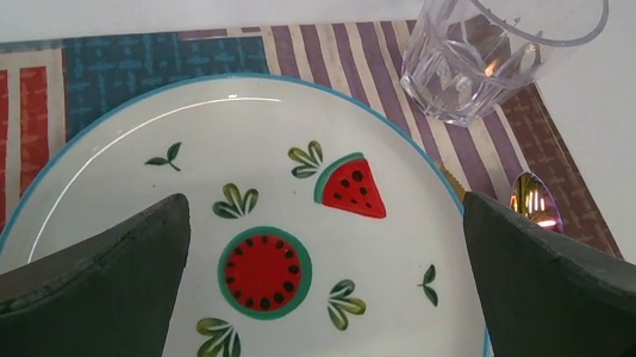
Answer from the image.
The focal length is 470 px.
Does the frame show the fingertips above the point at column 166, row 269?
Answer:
yes
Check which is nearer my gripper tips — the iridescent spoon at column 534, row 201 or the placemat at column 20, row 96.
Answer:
iridescent spoon
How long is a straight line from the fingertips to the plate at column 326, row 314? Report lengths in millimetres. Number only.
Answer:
81
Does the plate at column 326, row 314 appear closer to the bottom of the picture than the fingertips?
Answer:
yes
